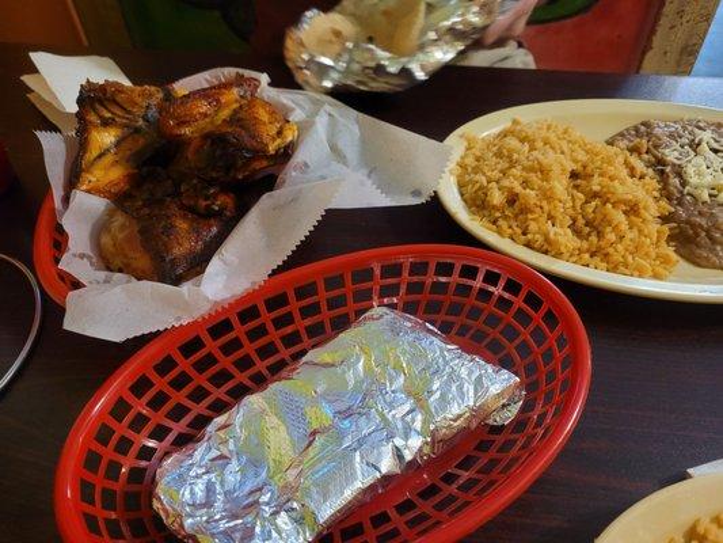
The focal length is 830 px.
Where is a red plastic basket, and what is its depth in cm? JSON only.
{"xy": [52, 253], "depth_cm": 44.0}
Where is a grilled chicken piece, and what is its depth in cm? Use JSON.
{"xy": [167, 231], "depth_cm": 41.6}
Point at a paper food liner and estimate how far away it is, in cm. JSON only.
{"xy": [265, 231], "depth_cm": 42.8}
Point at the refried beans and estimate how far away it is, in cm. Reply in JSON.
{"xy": [685, 181], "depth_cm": 51.4}
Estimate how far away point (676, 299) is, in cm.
43.1
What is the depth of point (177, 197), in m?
0.439
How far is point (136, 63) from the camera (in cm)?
66.2
